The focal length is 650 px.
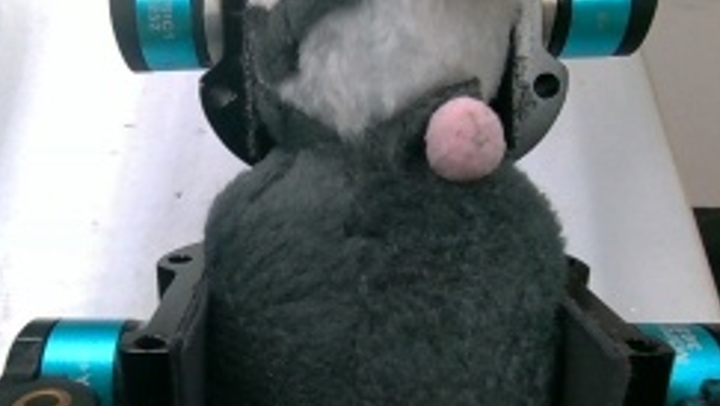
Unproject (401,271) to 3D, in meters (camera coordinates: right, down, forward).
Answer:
(0.004, 0.007, 0.067)

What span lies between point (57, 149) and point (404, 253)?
246 millimetres

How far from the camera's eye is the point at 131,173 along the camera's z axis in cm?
26.5

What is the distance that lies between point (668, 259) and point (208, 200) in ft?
0.580

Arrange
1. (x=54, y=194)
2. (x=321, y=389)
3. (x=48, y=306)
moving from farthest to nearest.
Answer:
(x=54, y=194), (x=48, y=306), (x=321, y=389)

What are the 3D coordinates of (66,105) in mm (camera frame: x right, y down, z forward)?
(-133, -44, 284)

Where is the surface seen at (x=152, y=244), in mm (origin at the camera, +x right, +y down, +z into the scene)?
(-82, 16, 247)

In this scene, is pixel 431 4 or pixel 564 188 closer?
pixel 431 4

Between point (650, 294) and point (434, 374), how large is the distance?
7.85 inches

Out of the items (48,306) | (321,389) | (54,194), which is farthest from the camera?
(54,194)

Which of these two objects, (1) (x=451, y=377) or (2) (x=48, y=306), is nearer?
(1) (x=451, y=377)

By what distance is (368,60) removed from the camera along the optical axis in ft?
0.237

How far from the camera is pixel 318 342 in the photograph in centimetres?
6.5

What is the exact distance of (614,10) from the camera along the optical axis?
0.129 m

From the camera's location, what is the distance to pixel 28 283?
23.8cm

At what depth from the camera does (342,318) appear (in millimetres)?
65

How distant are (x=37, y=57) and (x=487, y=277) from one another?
29.3 cm

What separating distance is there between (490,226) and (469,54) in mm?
19

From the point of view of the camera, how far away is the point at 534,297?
0.073 meters

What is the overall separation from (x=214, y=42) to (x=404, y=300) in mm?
79

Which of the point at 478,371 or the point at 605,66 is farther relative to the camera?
the point at 605,66

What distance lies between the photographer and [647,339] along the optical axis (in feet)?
0.238

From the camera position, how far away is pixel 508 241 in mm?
72
